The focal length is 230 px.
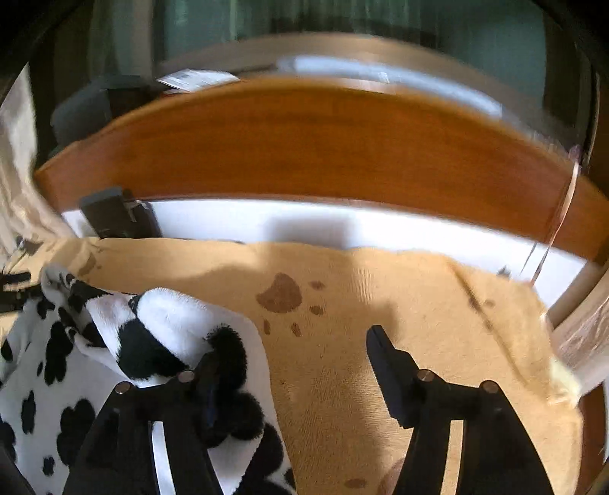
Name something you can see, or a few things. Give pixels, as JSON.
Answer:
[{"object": "garment", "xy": [114, 366]}]

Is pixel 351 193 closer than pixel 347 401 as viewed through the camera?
No

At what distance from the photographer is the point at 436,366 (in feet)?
0.495

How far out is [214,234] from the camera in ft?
0.847

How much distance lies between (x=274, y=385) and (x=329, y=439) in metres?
0.053

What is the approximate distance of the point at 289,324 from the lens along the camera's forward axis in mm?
180

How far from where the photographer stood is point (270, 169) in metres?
0.194

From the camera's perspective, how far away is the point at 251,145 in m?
0.176

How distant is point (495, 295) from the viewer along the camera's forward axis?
182 millimetres

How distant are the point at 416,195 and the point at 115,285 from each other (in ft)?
1.084

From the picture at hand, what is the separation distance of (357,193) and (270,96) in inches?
4.47

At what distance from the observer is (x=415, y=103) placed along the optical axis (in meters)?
0.129

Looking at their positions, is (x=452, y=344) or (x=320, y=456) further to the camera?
(x=452, y=344)

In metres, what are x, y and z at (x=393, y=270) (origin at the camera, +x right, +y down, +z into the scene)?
(0.084, 0.004, 0.220)

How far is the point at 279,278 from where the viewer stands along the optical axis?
0.213 m

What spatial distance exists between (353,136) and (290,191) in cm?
7.8

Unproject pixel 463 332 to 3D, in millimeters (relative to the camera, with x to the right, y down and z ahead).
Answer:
(139, 59, 169)

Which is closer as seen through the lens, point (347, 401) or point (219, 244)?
point (347, 401)
